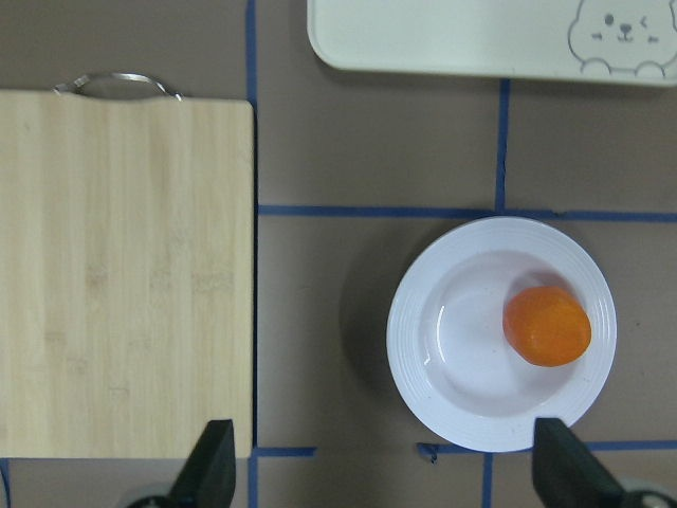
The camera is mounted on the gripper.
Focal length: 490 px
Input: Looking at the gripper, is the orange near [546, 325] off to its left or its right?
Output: I'm going with right.
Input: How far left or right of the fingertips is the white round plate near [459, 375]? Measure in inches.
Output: Roughly 4.1 inches to the right.
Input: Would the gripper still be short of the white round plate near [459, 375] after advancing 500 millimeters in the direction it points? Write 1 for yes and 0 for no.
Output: 0
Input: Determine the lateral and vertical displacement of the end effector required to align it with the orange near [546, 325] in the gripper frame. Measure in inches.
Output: It's 6.5 inches to the right and 1.2 inches down.
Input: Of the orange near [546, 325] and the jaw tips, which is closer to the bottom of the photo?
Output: The jaw tips are nearer the bottom of the photo than the orange near [546, 325].
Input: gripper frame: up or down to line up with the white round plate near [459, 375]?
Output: It's down.
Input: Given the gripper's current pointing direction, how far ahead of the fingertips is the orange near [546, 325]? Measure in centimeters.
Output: Approximately 26.3 centimeters.
